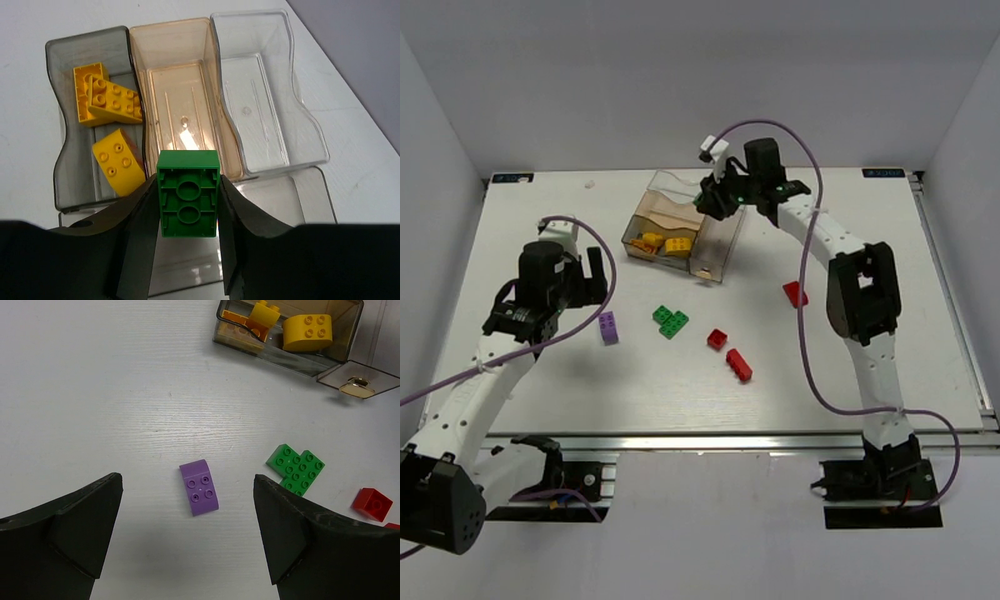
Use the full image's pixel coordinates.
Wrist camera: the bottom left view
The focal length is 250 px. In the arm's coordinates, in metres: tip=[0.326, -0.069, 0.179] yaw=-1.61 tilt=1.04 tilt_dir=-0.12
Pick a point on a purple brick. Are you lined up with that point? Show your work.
Purple brick: pixel (199, 495)
Going straight down, the gripper lands at: (175, 484)
Gap right in the picture ≈ 0.025 m
Gap up in the picture ≈ -0.013 m
Picture right, in the arm's axes = (cos(yaw), sin(yaw)) = (cos(-1.61), sin(-1.61)) = (-0.039, -0.999)
Picture up, in the arm's axes = (-sin(yaw), cos(yaw)) = (0.999, -0.039)
Move = gap right * picture right + gap up * picture up = 0.025 * (-0.039, -0.999) + (-0.013) * (0.999, -0.039) = (-0.014, -0.024) m
Goal = tip + move = (0.326, -0.069) + (-0.014, -0.024) = (0.312, -0.093) m
Distance to move = sqrt((-0.014)^2 + (-0.024)^2) = 0.028 m
Lined up (within 0.02 m)? 0.028 >= 0.02, so no
